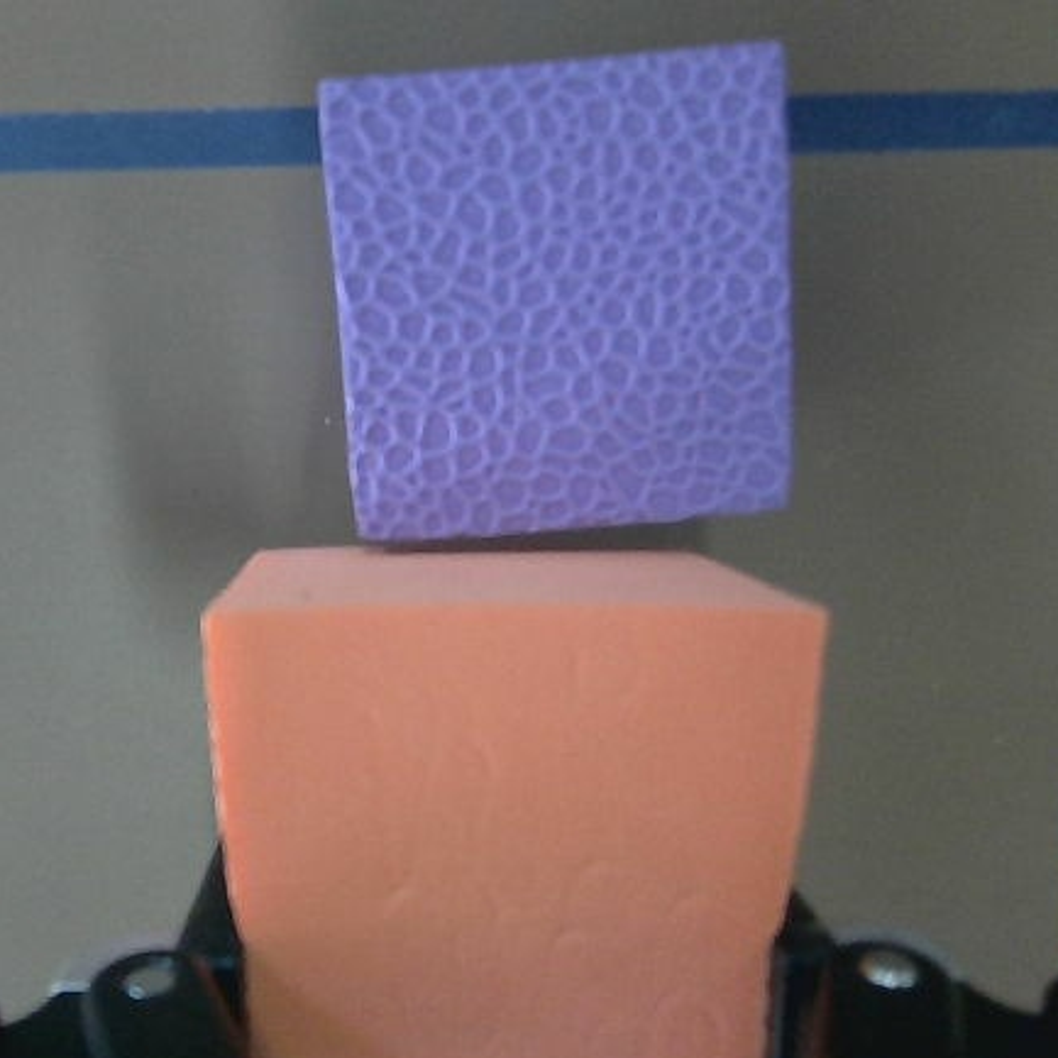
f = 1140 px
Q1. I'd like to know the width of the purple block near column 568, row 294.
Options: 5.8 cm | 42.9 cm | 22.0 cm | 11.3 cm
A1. 5.8 cm

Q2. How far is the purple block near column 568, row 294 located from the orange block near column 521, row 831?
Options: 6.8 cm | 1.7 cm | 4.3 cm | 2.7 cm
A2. 6.8 cm

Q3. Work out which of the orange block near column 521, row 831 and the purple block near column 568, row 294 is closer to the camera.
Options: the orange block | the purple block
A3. the orange block

